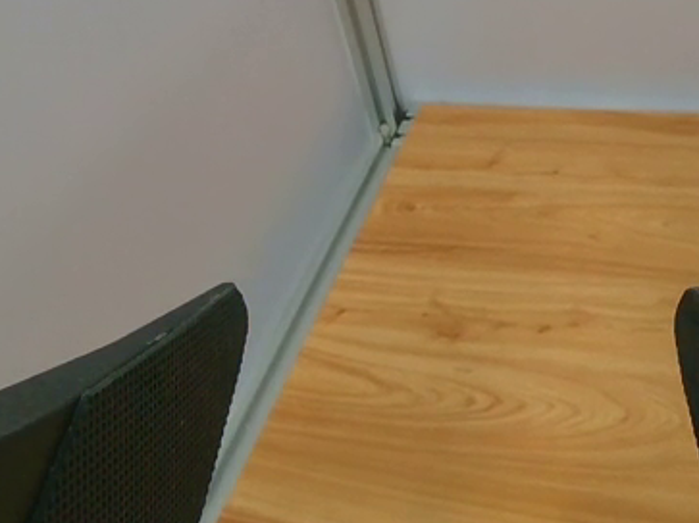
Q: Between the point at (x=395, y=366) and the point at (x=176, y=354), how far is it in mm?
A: 437 millimetres
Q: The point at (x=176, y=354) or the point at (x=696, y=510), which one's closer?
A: the point at (x=176, y=354)
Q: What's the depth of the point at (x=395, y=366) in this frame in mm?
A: 550 millimetres
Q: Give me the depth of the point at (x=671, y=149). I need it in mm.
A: 628 millimetres
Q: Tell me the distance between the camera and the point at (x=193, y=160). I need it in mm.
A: 545 millimetres
